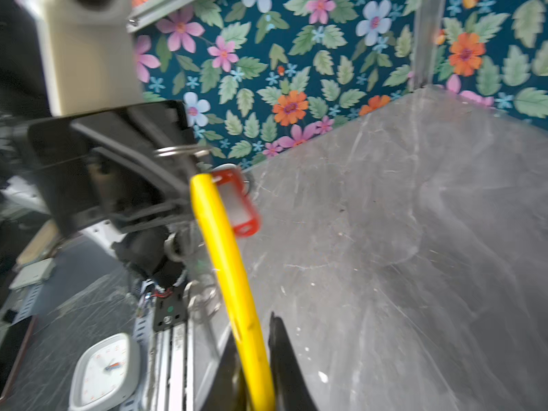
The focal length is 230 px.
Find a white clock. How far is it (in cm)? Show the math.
Position in the image: (105, 377)
Opposite edges: (74, 371), (139, 371)
Size in the image = 139 - 74 = 65 px
True size ≈ 10.6 cm
Distance = focal length * true size / size in the image = 230 * 10.6 / 65 = 37.5 cm
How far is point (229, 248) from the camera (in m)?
0.07
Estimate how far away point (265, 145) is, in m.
0.72
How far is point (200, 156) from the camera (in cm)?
11.0
